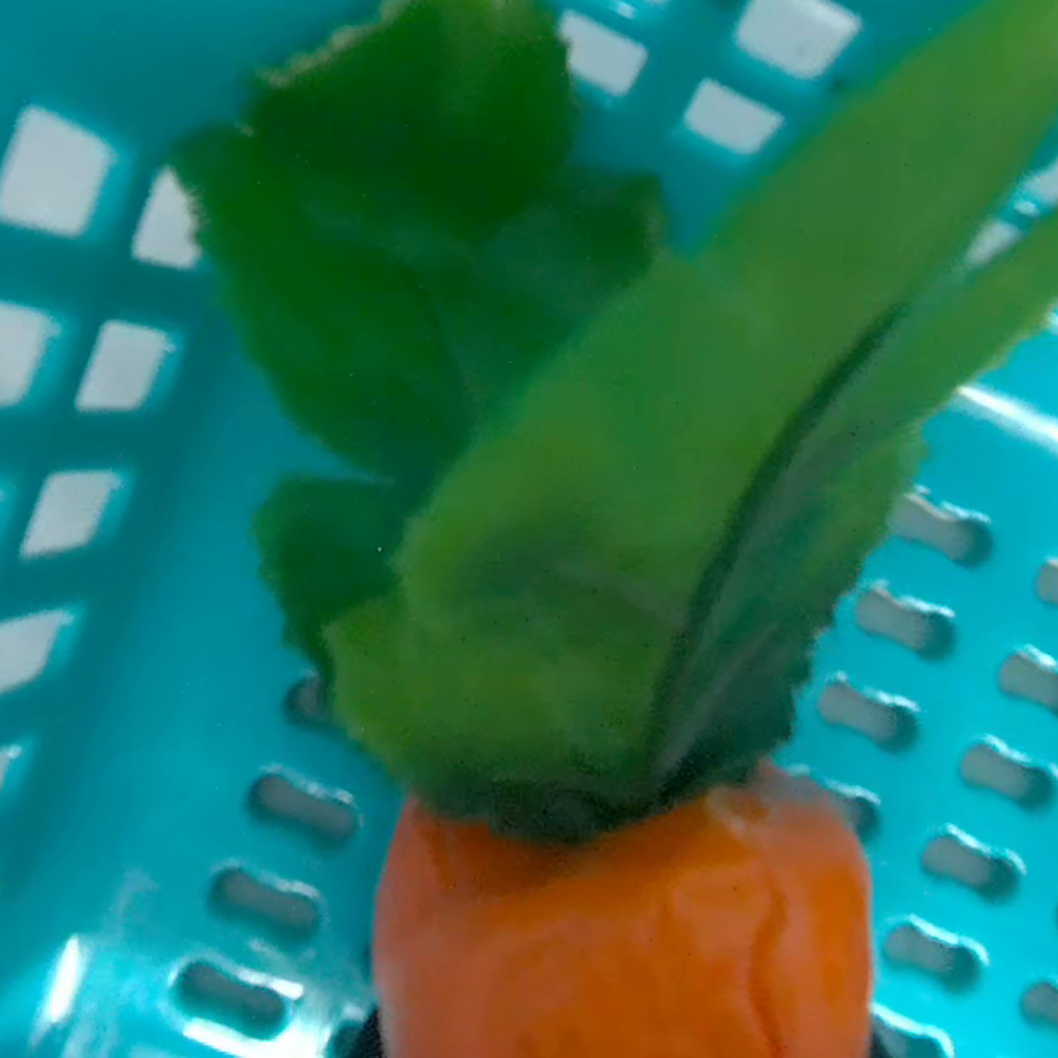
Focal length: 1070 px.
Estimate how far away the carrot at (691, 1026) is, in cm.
6.8
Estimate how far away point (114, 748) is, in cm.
9.7
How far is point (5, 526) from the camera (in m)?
0.073
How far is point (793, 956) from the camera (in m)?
0.065
